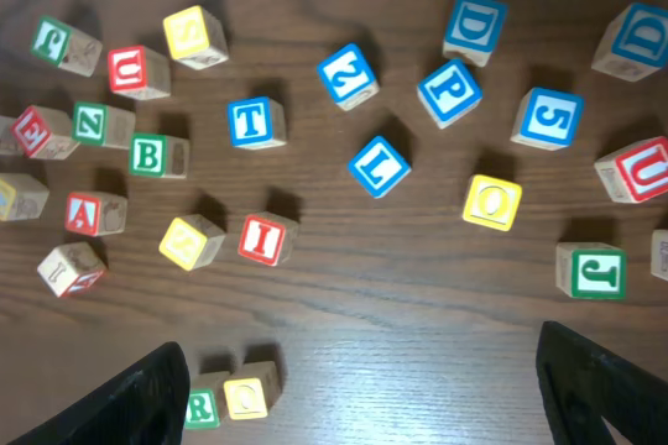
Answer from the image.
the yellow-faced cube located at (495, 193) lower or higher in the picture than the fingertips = Higher.
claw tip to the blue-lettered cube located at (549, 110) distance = 8.4 in.
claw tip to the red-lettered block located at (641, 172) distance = 9.0 in.
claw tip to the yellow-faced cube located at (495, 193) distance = 7.3 in.
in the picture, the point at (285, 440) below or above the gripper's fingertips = Below.
